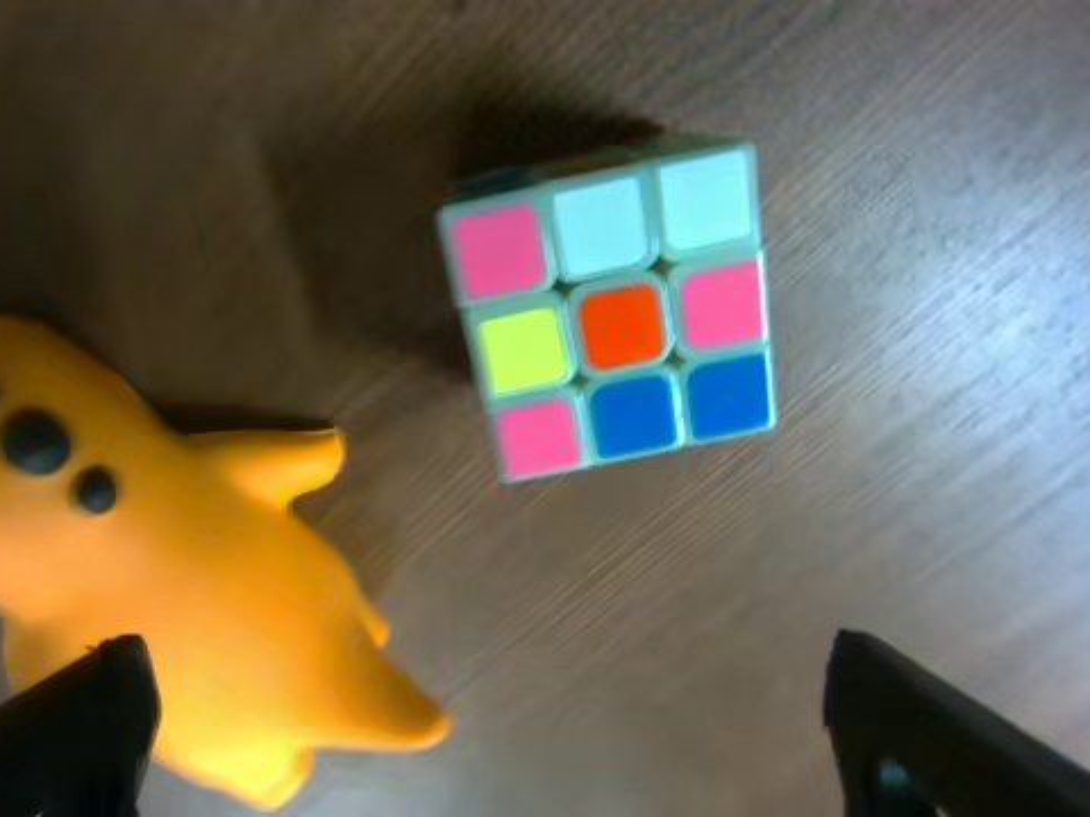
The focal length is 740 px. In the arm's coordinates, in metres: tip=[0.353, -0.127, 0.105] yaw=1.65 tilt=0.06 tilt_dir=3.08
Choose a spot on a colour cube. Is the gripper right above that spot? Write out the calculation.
Colour cube: pixel (602, 246)
Spot straight below the gripper: (471, 381)
Offset right in the picture: about 0.023 m
Offset up in the picture: about 0.046 m
Picture right, in the arm's axes = (cos(yaw), sin(yaw)) = (cos(1.65), sin(1.65)) = (-0.079, 0.997)
Picture up, in the arm's axes = (-sin(yaw), cos(yaw)) = (-0.997, -0.079)
Move = offset right * picture right + offset up * picture up = 0.023 * (-0.079, 0.997) + 0.046 * (-0.997, -0.079) = (-0.048, 0.019) m
Target = tip + move = (0.353, -0.127) + (-0.048, 0.019) = (0.305, -0.108) m
Distance to move = sqrt((-0.048)^2 + 0.019^2) = 0.052 m
Lined up (within 0.02 m)? 0.052 >= 0.02, so no
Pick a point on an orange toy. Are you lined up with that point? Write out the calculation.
Orange toy: pixel (17, 479)
Spot straight below the gripper: (471, 381)
Offset right in the picture: about -0.090 m
Offset up in the picture: about 0.001 m
Picture right, in the arm's axes = (cos(yaw), sin(yaw)) = (cos(1.65), sin(1.65)) = (-0.079, 0.997)
Picture up, in the arm's axes = (-sin(yaw), cos(yaw)) = (-0.997, -0.079)
Move = offset right * picture right + offset up * picture up = -0.090 * (-0.079, 0.997) + 0.001 * (-0.997, -0.079) = (0.006, -0.090) m
Target = tip + move = (0.353, -0.127) + (0.006, -0.090) = (0.359, -0.217) m
Distance to move = sqrt(0.006^2 + (-0.090)^2) = 0.090 m
Lined up (within 0.02 m)? 0.090 >= 0.02, so no
